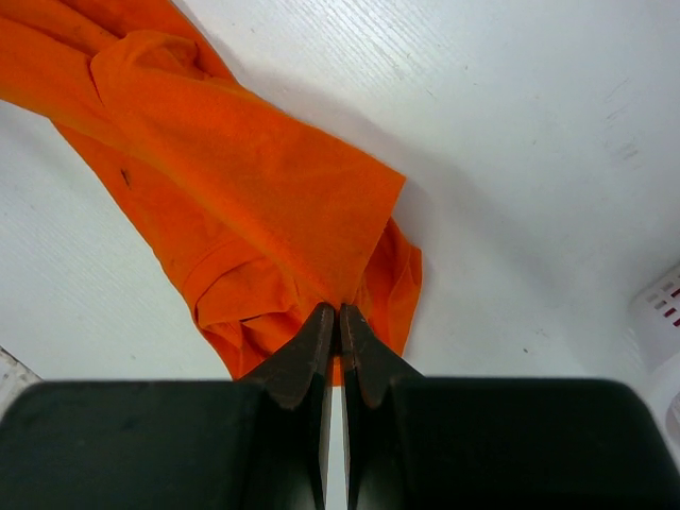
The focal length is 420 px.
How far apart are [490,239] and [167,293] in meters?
0.24

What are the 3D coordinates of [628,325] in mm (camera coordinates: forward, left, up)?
(274, -193, -48)

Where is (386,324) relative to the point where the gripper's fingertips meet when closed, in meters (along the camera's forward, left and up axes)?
(0.124, -0.032, -0.026)

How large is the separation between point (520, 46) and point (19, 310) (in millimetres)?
425

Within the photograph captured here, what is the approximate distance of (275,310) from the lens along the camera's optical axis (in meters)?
0.27

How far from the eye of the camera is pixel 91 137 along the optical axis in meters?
0.28

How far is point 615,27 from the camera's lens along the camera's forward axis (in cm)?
21.9

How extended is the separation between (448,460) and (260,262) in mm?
258

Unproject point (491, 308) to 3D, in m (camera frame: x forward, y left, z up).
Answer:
(0.286, -0.106, -0.038)

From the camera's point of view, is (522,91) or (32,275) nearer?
(522,91)

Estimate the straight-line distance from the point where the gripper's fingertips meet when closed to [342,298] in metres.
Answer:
0.03

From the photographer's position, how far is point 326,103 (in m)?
0.26

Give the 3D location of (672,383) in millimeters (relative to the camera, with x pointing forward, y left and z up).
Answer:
(177, -144, -56)

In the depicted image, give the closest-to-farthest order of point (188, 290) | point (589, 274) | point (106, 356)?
point (589, 274)
point (188, 290)
point (106, 356)

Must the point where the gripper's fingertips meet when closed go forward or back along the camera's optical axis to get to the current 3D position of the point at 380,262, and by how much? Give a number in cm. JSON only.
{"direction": "forward", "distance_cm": 12.2}

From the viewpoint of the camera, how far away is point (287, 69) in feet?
0.83

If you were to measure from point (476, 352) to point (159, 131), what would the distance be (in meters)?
0.25

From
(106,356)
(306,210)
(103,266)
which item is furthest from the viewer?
(106,356)

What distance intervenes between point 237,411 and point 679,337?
236mm

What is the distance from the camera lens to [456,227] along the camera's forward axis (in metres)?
0.27

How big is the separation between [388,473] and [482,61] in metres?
0.25

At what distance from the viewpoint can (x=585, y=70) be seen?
0.23 m

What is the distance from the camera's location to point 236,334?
304 mm

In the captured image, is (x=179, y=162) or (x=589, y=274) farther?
(x=589, y=274)

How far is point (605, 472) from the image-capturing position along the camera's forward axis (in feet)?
0.09

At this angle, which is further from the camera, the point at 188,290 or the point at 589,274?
the point at 188,290

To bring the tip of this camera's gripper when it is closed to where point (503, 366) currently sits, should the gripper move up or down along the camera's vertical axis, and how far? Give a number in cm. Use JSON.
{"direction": "down", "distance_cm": 6.0}
